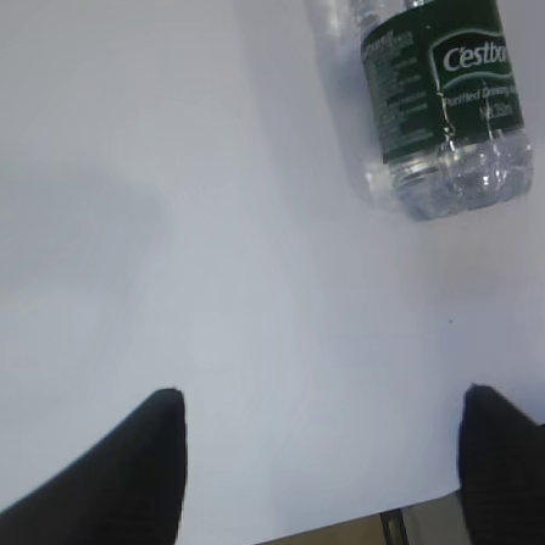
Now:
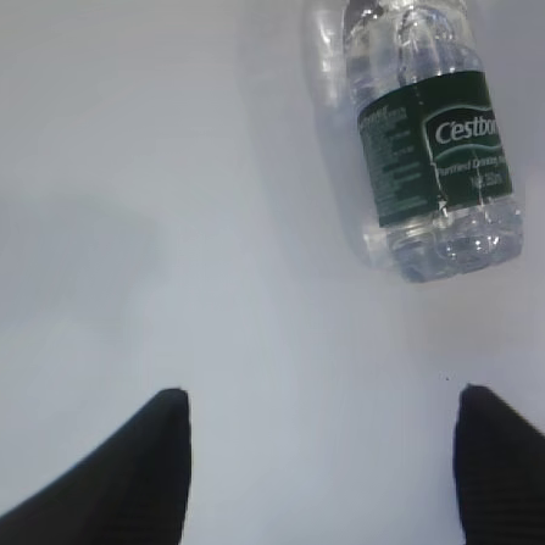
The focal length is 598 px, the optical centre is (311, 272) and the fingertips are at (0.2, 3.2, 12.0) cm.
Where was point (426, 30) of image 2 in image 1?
out of view
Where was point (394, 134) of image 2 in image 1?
[399, 62]
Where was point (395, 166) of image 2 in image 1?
[400, 97]
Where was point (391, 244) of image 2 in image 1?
[395, 181]
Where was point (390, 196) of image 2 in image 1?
[395, 130]
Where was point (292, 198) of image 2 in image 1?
[292, 134]
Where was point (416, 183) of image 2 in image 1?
[422, 115]
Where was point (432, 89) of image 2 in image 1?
[440, 12]
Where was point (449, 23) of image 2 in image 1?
out of view
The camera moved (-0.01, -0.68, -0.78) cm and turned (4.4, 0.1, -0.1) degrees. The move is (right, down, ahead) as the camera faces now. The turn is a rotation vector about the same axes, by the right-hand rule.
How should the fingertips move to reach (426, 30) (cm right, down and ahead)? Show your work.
In image 1: out of view, so can't triangulate
Depth by eye ≈ 25.1 cm
Right of the camera = (x − centre x) × depth ÷ focal length = (426 − 311) × 25.1 ÷ 598 = 4.8 cm
Down from the camera = (y − centre y) × depth ÷ focal length = (30 − 272) × 25.1 ÷ 598 = -10.2 cm
Offset = (right, down, depth) − fingertips = (4.8, -10.2, 25.1) − (0.2, 3.2, 12.0) = (4.6, -13.4, 13.1) cm
Between the fingers? no
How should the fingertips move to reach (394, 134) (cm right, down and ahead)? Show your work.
In image 1: (399, 62)
Lens distortion: small
Corrected for the turn = (399, 62) rotated by (-4.4, -0.1, 0.1) degrees = (396, 113)
Shift in y = 113 − 134 = -21 px
Pixels from centre = 113 − 272 = -159 px
Depth = (focal length × move down − pixels from centre × move ahead) ÷ shift = (598 × (-0.68) − (-159) × (-0.78)) ÷ (-21) = (-406.64 − 124.02) ÷ (-21) = -530.66 ÷ (-21) = 25.3 cm
Right of the camera = (x − centre x) × depth ÷ focal length = (394 − 311) × 25.3 ÷ 598 = 3.5 cm
Down from the camera = (y − centre y) × depth ÷ focal length = (134 − 272) × 25.3 ÷ 598 = -5.8 cm
Offset = (right, down, depth) − fingertips = (3.5, -5.8, 25.3) − (0.2, 3.2, 12.0) = (3.3, -9.0, 13.3) cm
Between the fingers? no
